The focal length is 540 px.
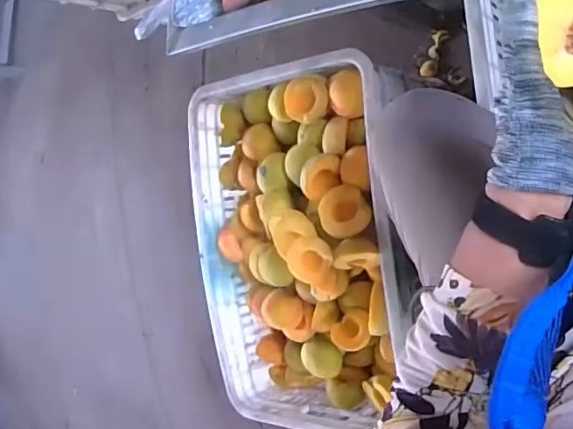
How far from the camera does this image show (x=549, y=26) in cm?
29.5

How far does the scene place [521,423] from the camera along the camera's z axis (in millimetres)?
204

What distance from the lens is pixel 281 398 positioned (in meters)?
0.880

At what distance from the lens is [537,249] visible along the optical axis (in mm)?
310

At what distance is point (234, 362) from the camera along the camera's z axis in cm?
87.6

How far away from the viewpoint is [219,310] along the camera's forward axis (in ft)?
2.854

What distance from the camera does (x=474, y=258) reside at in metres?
0.329

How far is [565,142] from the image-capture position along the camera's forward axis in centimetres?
29.3
